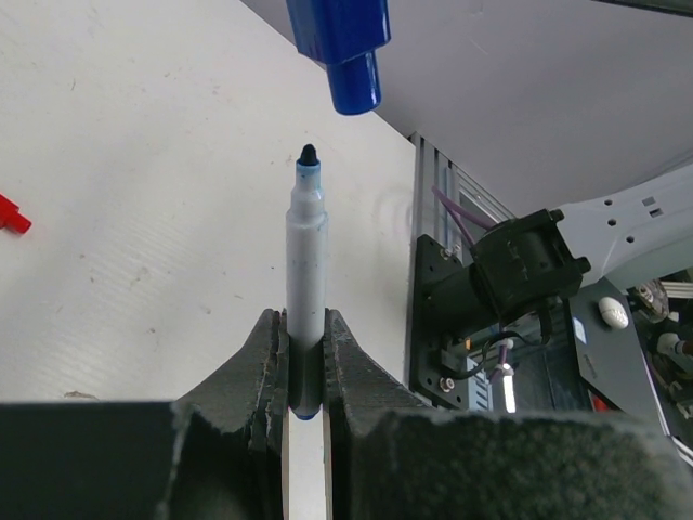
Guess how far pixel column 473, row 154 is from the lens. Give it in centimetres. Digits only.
71
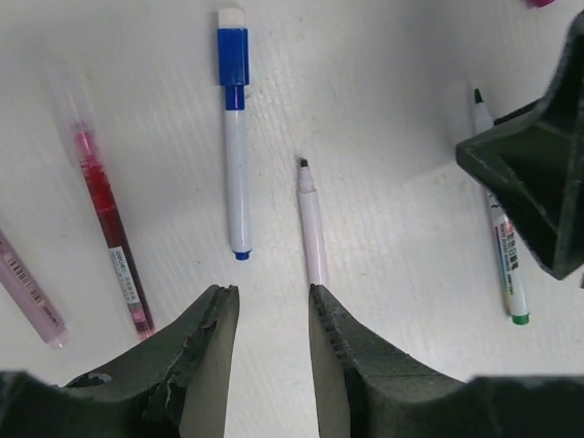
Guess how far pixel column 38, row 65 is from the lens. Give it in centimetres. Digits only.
19
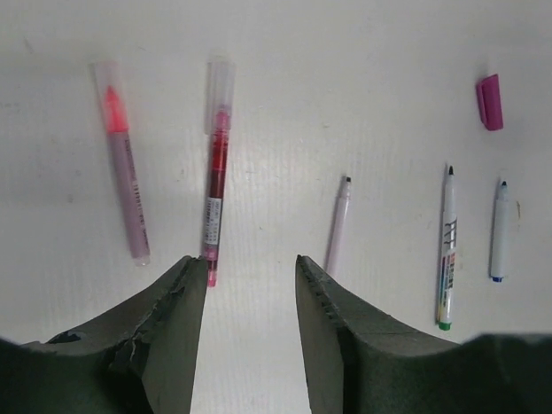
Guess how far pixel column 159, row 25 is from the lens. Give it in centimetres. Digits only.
22
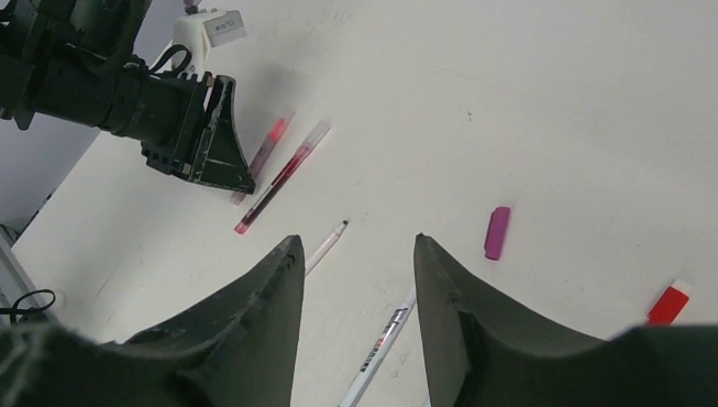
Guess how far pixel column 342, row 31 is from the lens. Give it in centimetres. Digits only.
54
